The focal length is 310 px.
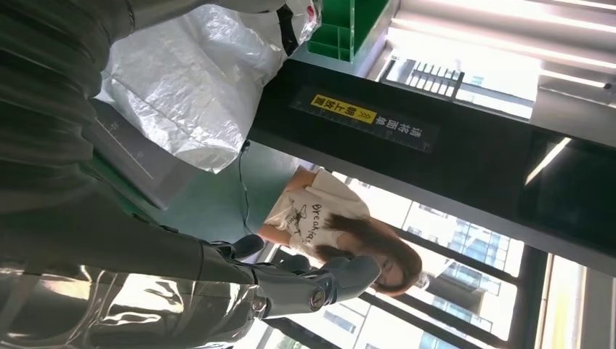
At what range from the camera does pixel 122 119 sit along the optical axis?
32.1 centimetres
